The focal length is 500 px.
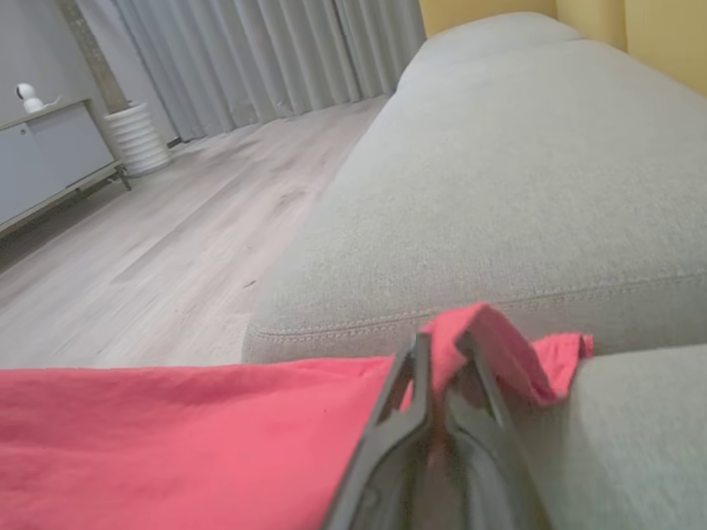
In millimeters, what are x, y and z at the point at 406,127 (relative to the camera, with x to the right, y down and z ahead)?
(83, -211, 779)

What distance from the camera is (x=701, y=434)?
166 millimetres

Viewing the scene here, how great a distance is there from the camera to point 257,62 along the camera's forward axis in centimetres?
360.6

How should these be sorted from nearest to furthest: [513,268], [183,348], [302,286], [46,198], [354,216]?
1. [513,268]
2. [302,286]
3. [354,216]
4. [183,348]
5. [46,198]

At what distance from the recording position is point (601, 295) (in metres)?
0.333

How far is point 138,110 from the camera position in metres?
3.141

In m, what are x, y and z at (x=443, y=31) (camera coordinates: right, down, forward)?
(0.430, -1.107, 2.401)

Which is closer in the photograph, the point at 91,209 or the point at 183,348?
the point at 183,348

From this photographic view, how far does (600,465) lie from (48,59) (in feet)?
11.532

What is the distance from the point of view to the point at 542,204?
16.30 inches

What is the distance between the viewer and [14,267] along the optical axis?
2224mm

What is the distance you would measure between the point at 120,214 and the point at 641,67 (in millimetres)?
2348

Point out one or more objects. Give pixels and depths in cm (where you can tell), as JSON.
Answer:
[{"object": "garment", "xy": [122, 469]}, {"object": "white ribbed pot", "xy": [136, 138], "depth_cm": 313.3}]

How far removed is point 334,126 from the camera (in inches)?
116.11

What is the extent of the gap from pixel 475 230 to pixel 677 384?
237 mm

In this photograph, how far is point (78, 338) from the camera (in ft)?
4.618

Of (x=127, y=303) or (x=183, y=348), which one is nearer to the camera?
(x=183, y=348)

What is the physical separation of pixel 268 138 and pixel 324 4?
0.945 metres
